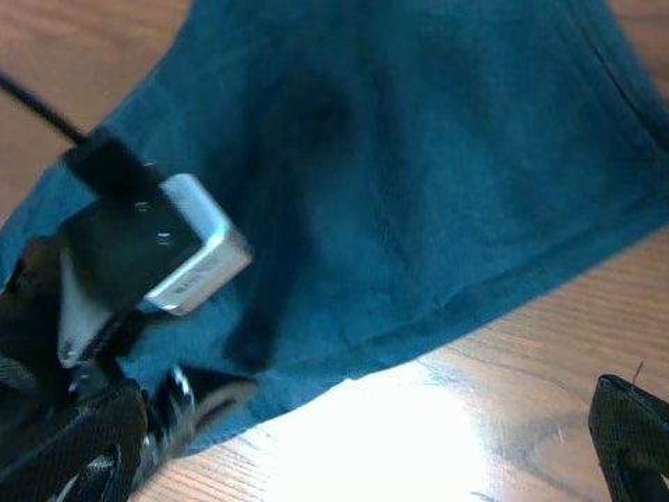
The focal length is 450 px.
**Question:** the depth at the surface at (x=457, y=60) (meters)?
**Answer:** Its depth is about 0.28 meters.

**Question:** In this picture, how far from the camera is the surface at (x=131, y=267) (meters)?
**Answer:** It's about 0.18 meters away.

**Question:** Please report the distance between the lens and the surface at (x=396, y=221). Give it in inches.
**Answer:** 11 inches, roughly.

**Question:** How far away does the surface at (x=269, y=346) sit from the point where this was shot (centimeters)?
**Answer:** It's roughly 31 centimeters from the lens.

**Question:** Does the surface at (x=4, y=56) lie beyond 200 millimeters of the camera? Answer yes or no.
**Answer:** Yes.

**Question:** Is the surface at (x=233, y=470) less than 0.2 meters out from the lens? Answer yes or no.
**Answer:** No.

